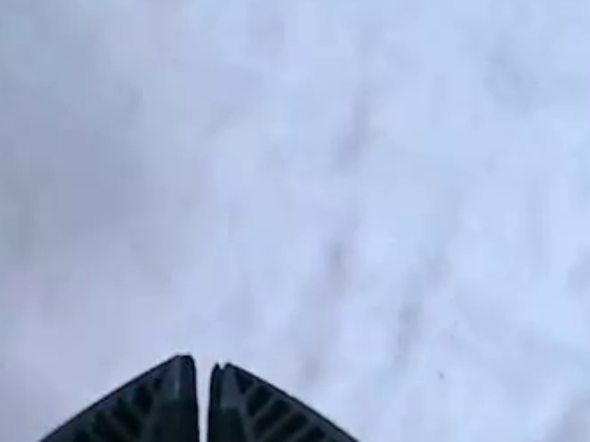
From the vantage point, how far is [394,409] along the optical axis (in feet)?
0.58

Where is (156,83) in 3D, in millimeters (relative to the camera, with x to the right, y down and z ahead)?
(-30, -30, 175)

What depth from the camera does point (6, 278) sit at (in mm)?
168

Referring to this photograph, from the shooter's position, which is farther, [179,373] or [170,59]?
[170,59]

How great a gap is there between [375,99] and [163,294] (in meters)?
0.06

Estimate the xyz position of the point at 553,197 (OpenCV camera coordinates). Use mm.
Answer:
(58, -5, 184)

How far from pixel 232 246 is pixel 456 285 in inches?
2.01

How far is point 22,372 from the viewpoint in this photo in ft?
0.55

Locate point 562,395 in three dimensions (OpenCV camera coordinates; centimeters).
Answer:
(6.0, 3.9, 18.1)

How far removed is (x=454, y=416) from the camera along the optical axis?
0.584 feet

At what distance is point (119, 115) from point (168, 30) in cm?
2.2

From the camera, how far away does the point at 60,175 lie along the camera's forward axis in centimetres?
17.1

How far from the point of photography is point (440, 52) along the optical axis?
18.3cm

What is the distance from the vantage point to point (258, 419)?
111mm

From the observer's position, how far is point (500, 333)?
0.18 meters

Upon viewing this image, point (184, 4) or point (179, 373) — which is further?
point (184, 4)

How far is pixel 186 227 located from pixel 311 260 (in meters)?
0.03

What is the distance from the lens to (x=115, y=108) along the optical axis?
0.17 metres

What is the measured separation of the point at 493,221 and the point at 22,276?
105 millimetres

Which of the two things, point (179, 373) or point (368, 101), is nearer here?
point (179, 373)
